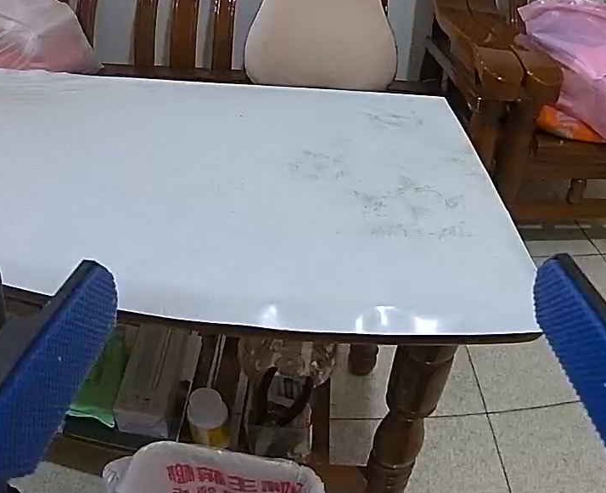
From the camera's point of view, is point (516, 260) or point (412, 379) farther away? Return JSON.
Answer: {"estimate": "point (412, 379)"}
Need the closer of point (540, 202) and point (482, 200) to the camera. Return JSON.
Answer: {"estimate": "point (482, 200)"}
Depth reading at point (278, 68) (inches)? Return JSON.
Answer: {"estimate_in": 52.5}
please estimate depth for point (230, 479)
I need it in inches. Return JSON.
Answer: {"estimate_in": 23.3}
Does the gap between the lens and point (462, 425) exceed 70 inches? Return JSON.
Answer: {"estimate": false}
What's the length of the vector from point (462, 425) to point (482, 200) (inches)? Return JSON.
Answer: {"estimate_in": 21.5}
